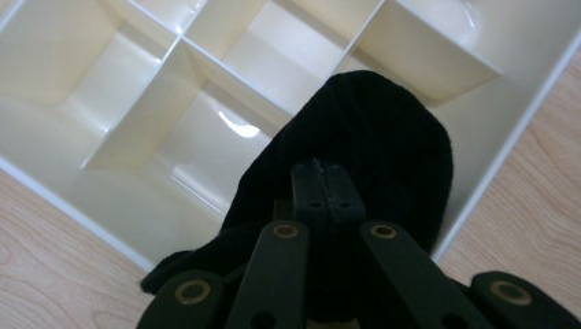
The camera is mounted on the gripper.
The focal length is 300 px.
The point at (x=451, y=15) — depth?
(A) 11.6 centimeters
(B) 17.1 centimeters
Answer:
(B) 17.1 centimeters
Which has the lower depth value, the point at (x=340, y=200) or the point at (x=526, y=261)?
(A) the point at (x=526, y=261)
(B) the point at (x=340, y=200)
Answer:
(B) the point at (x=340, y=200)
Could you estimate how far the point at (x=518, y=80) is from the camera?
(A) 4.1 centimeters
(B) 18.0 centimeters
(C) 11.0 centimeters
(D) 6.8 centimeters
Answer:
(C) 11.0 centimeters
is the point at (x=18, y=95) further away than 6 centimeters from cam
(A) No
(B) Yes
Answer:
(B) Yes
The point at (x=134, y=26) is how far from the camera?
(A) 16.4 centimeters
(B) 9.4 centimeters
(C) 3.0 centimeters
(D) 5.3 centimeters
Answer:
(A) 16.4 centimeters
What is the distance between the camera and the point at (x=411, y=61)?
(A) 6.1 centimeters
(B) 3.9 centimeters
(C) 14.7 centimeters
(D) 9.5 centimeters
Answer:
(C) 14.7 centimeters
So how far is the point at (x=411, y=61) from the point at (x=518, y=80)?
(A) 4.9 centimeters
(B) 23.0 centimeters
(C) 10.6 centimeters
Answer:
(A) 4.9 centimeters
